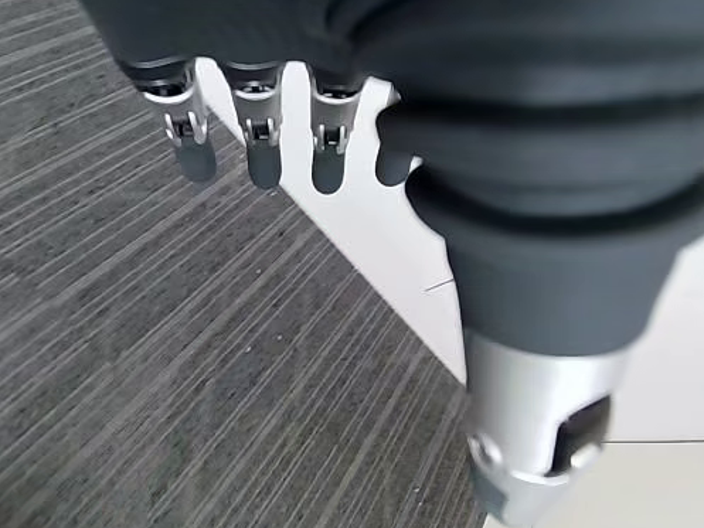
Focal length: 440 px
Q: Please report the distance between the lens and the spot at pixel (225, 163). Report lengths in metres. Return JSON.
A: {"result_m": 0.782}
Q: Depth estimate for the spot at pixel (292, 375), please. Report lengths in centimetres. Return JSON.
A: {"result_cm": 69.5}
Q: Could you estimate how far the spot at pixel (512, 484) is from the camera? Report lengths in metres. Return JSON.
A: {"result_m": 0.073}
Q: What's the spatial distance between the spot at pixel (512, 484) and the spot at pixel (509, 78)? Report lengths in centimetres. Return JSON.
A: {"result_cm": 6.2}
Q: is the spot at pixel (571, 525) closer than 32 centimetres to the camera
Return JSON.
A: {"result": false}
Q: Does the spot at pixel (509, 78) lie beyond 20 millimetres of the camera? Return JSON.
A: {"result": true}
